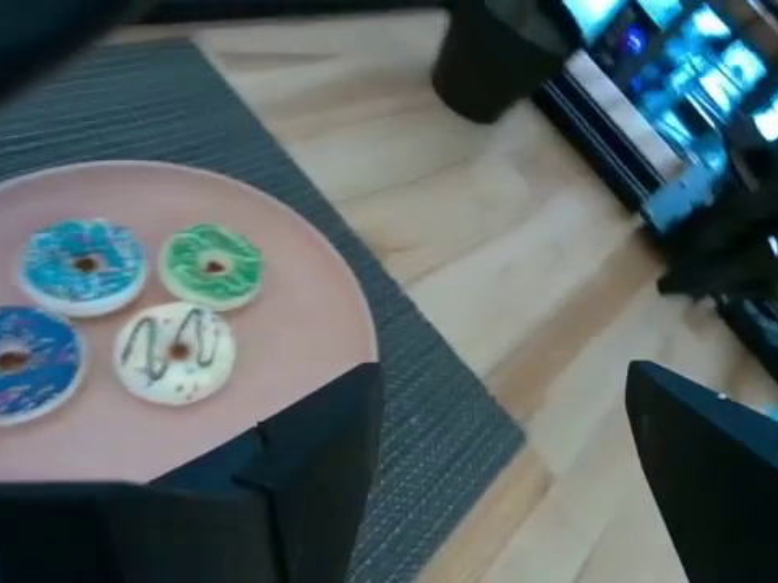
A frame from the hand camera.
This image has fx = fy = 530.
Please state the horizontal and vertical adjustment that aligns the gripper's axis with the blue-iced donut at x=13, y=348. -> Left 7.5 in, down 1.4 in.
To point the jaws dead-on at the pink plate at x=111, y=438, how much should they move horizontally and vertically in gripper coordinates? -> Left 6.3 in, down 3.0 in.
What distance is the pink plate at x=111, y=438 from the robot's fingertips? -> Approximately 7.8 in.
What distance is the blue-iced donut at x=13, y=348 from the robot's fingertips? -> Approximately 8.4 in.
